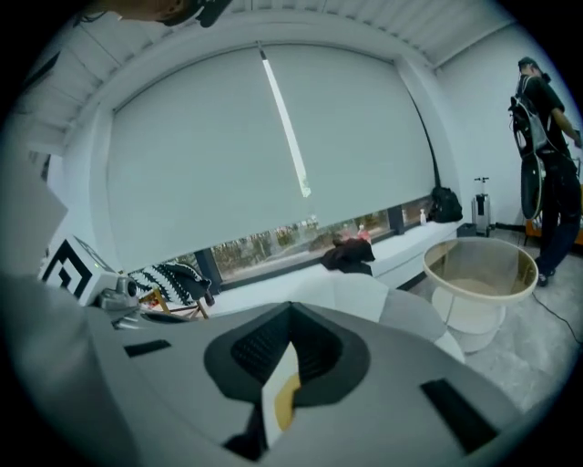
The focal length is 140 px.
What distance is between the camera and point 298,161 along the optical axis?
0.845 meters

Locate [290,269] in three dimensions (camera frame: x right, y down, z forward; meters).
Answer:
(-0.032, 0.267, 1.021)

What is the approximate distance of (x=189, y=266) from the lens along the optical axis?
61.4 centimetres

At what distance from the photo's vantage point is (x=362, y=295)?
0.522 metres

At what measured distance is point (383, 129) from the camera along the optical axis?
36.23 inches

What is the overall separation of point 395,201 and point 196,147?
5.281 ft

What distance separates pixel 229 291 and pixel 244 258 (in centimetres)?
28.0

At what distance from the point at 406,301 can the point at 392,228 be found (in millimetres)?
967

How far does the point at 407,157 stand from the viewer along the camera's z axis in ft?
3.272

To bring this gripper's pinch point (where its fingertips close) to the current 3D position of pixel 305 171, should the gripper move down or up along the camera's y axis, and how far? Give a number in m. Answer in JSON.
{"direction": "up", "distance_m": 0.466}

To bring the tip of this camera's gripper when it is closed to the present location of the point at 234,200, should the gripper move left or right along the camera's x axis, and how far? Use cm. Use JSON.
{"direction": "left", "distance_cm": 37.6}

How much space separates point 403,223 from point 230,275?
1601 millimetres

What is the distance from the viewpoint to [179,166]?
0.729 metres

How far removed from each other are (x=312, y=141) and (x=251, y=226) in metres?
0.716

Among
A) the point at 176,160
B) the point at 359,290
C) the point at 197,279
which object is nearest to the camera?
the point at 359,290

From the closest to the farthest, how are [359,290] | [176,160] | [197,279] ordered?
[359,290] < [197,279] < [176,160]

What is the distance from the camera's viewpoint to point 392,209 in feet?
3.658

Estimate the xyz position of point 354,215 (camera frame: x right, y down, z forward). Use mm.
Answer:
(439, -136, 942)

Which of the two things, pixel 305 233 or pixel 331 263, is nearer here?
pixel 331 263

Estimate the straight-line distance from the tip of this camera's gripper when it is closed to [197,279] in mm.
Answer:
754

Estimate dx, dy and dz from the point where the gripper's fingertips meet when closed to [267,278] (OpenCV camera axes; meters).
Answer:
(-0.198, 0.283, 0.895)

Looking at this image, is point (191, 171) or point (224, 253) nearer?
point (191, 171)

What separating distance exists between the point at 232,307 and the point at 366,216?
123.4 cm

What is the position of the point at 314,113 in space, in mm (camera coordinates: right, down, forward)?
(150, -894, 813)

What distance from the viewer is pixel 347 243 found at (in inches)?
34.34

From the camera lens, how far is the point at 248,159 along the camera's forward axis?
799 mm

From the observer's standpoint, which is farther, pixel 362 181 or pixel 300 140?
pixel 362 181
